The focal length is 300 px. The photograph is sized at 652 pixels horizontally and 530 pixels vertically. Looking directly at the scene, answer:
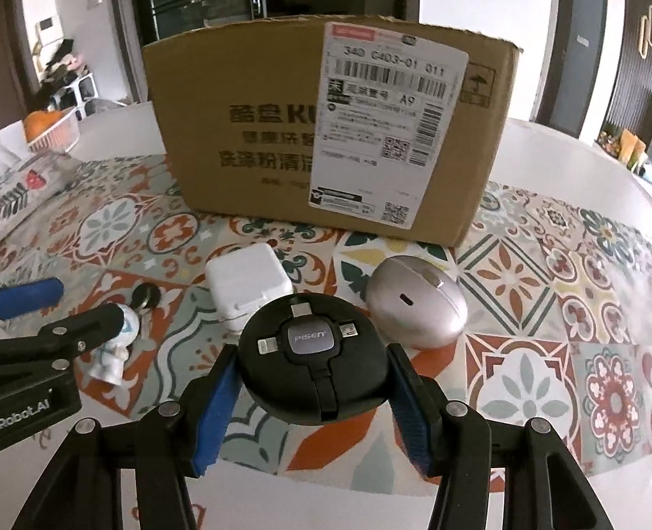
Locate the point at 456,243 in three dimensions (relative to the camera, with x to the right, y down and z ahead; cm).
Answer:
(9.6, -1.6, 20.8)

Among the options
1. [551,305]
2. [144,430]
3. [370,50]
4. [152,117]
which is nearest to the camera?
[144,430]

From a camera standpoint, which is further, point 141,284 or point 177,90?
point 141,284

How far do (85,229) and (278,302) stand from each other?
0.894ft

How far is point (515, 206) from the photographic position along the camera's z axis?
0.26 m

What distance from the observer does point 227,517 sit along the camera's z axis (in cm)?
10.1

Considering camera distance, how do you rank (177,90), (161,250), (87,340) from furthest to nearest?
(161,250) → (177,90) → (87,340)

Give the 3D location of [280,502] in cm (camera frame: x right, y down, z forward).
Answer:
(-2.0, 11.2, 10.9)

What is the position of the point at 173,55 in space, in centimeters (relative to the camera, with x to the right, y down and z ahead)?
(-9.2, -13.1, 13.6)

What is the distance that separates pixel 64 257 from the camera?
0.716 feet

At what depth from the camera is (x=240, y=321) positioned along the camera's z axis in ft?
0.49

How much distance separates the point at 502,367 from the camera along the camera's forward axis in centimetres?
15.4

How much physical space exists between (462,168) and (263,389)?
0.16 metres

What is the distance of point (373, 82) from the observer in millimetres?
136

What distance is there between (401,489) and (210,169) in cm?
23.3

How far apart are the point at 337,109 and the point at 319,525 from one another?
213mm

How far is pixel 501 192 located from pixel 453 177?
154 mm

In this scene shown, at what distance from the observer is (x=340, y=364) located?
9.7cm

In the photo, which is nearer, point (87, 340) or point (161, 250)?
point (87, 340)

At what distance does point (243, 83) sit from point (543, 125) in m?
3.82

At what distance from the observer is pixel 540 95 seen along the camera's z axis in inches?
91.16

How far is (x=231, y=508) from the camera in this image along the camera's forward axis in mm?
105

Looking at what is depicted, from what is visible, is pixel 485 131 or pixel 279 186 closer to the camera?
pixel 485 131
